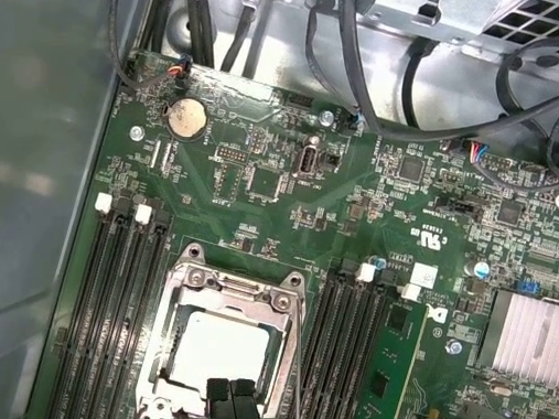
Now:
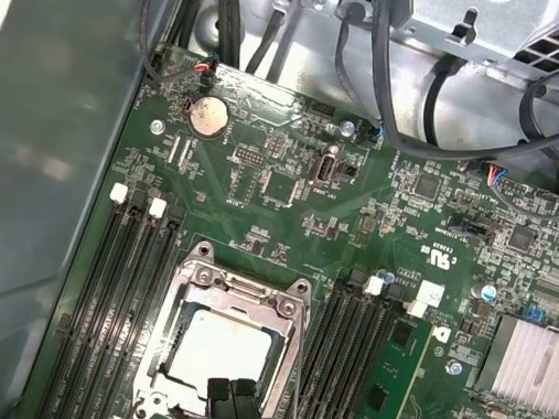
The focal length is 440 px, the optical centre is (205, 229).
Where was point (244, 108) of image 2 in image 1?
[221, 107]
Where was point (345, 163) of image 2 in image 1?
[327, 153]
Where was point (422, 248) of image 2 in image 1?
[412, 231]
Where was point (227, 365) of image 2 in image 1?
[227, 364]
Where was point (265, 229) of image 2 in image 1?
[253, 226]
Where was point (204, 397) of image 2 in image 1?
[204, 398]
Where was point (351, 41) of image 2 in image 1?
[320, 30]
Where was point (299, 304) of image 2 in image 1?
[293, 298]
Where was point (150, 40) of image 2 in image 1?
[121, 47]
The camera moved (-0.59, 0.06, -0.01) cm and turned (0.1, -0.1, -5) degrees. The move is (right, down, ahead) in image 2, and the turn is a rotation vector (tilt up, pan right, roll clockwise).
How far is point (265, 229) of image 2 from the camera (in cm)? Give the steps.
In image 1: (253, 226)
Lens distortion: small
Without the rotation = (253, 226) rotated by (-0.1, 0.1, 5) degrees = (254, 231)
Parallax in x = 254 - 265 = -11 px
Pixels from centre = 254 - 205 = 49 px
Depth = (focal length * move right - pixels from centre * move ahead) / parallax = (440 * (-0.59) - 49 * (-0.01)) / (-11) = (-259.6 - (-0.49)) / (-11) = -259.11 / (-11) = 23.6 cm
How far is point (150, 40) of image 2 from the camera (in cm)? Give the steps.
In image 1: (121, 47)
Lens distortion: small
Without the rotation = (121, 47) rotated by (-0.1, 0.1, 5) degrees = (138, 41)
Parallax in x = 138 - 150 = -12 px
Pixels from centre = 138 - 205 = -67 px
Depth = (focal length * move right - pixels from centre * move ahead) / parallax = (440 * (-0.59) - (-67) * (-0.01)) / (-12) = (-259.6 - 0.67) / (-12) = -260.27 / (-12) = 21.7 cm
